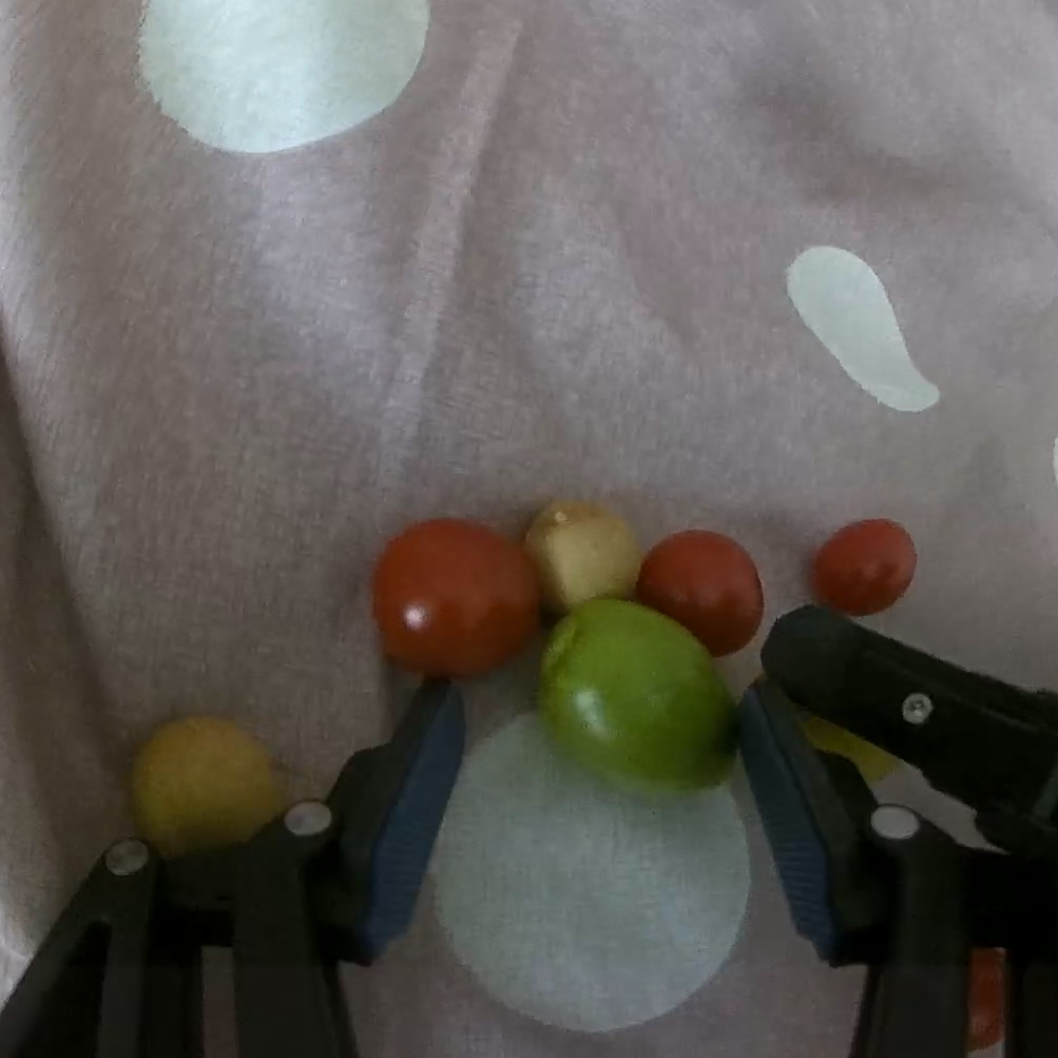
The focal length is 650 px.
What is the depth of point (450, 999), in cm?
9.4
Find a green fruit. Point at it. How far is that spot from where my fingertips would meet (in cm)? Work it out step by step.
Where the fingertips would meet: at (607, 703), depth ≈ 13.1 cm
Green fruit: at (634, 698), depth ≈ 11.0 cm
Forward = object depth − fingertip depth = 11.0 − 13.1 = -2.1 cm
Right of the fingertips ≈ 0.5 cm
Down from the fingertips ≈ -0.6 cm
Total distance = √(forward² + right² + down²) = √((-2.1)² + 0.5² + (-0.6)²) = 2.2 cm
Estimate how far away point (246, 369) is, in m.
0.100
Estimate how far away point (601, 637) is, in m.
0.115
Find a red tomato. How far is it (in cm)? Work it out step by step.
Location: (451, 583)
Edges: (373, 598), (538, 598)
Size in the image = 538 − 373 = 165 px
True size ≈ 3.0 cm
Depth = focal length × true size ÷ size in the image = 650 × 3.0 ÷ 165 = 11.8 cm
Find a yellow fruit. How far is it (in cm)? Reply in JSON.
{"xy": [206, 789], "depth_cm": 8.3}
